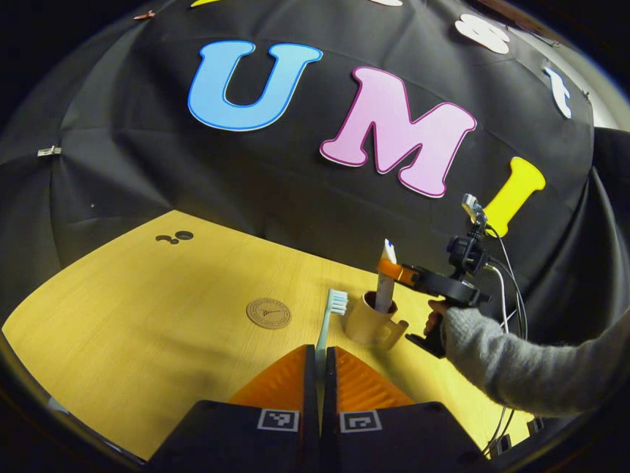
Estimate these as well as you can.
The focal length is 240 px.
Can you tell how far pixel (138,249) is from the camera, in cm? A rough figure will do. Roughly 46cm.
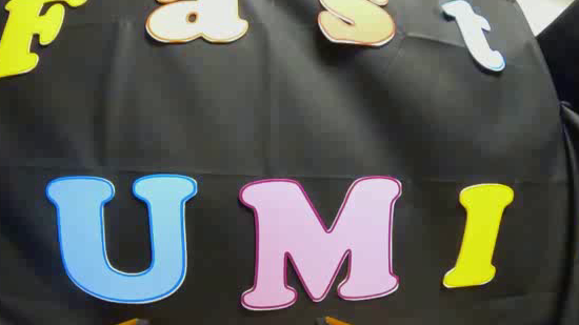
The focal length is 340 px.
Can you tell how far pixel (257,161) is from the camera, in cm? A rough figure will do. Roughly 68cm.
